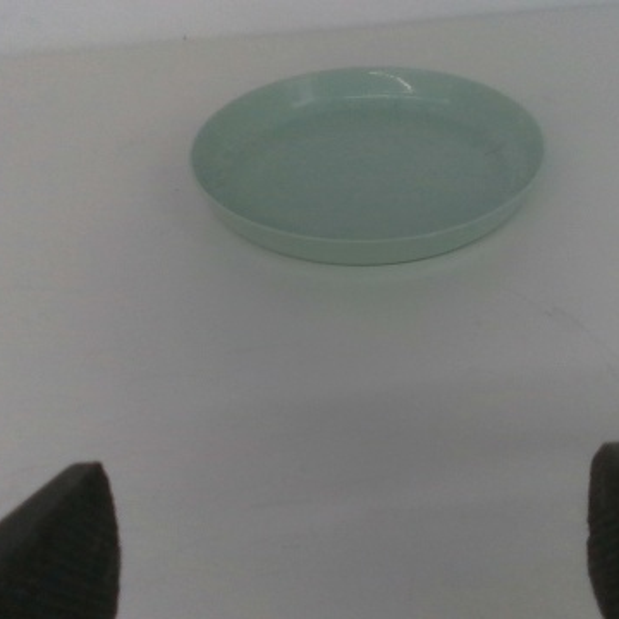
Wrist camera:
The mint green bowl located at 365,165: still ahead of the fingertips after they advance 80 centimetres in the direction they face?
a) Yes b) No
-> b
